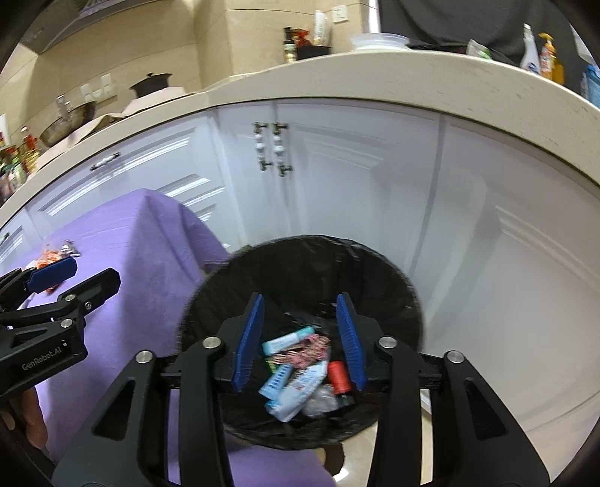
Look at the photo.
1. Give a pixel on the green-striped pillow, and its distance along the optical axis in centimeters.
There isn't a green-striped pillow in this view.
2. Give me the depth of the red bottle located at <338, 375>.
27.2 centimetres
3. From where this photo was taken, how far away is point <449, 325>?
29.0 centimetres
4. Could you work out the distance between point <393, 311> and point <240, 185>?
68.3 centimetres
